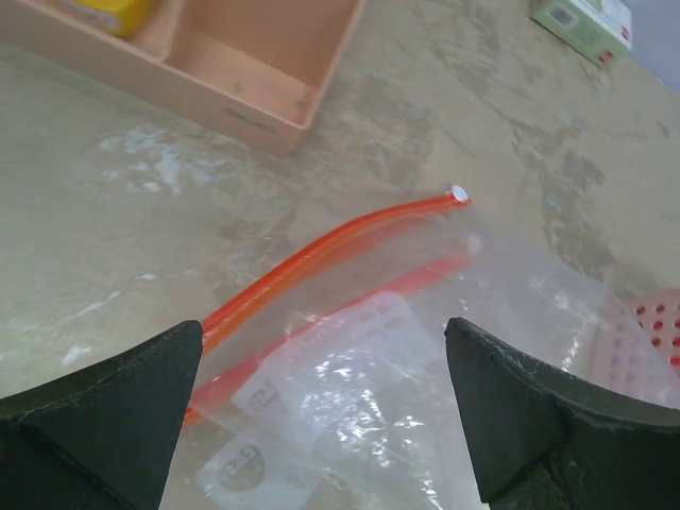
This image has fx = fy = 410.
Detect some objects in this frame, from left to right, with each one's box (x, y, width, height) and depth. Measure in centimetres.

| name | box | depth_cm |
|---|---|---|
| beige plastic bin | [0, 0, 367, 156] | 27.5 |
| green white box | [531, 0, 101, 66] | 41.1 |
| pink perforated basket | [589, 288, 91, 114] | 32.9 |

